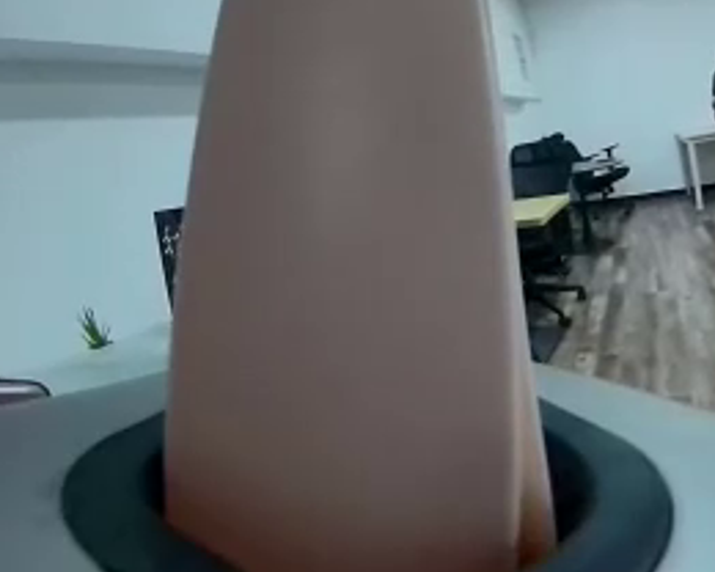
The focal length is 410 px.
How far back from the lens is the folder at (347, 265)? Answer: 6 centimeters, roughly.
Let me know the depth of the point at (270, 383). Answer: The point at (270, 383) sits about 6 centimeters away.
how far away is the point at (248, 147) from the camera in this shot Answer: Roughly 6 centimeters.
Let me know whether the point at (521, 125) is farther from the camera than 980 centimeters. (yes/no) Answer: No
